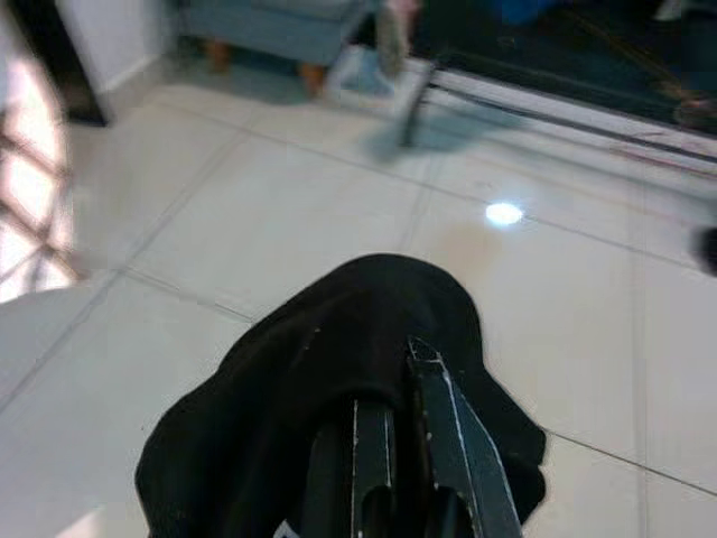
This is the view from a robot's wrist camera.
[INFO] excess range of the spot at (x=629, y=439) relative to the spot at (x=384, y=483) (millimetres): 771
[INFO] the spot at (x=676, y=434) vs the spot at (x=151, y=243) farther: spot at (x=151, y=243)
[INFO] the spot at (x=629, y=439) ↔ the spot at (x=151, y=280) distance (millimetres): 997
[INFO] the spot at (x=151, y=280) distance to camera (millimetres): 969
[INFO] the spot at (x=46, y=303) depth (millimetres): 921
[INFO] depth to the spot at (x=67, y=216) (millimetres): 1059
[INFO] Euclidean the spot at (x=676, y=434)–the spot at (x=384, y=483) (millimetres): 1017
